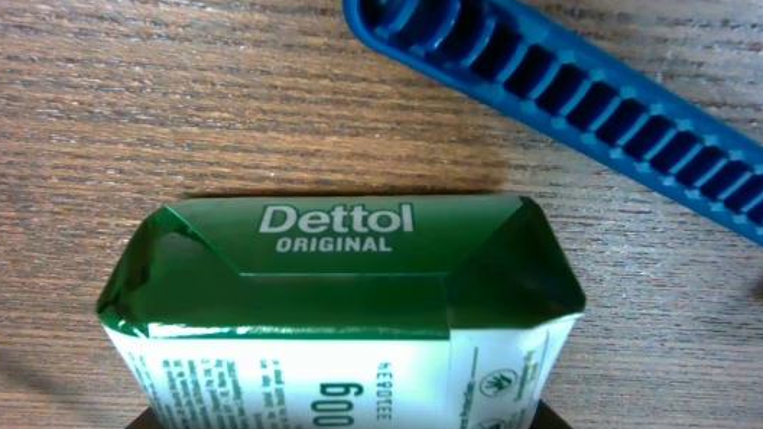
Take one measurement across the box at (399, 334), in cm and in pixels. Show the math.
Real span ≈ 5.0 cm
Edges: (109, 334), (567, 334)
Apparent span = 567 − 109 = 458 px
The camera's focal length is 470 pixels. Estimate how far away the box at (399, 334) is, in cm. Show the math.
Distance = focal length × real span ÷ apparent span = 470 × 5.0 ÷ 458 = 5.1 cm
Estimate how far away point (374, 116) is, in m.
0.065
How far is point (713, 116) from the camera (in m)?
0.063
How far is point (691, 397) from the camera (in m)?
0.101
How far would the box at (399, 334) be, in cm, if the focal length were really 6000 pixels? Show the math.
Distance = focal length × real span ÷ apparent span = 6000 × 5.0 ÷ 458 = 65.5 cm
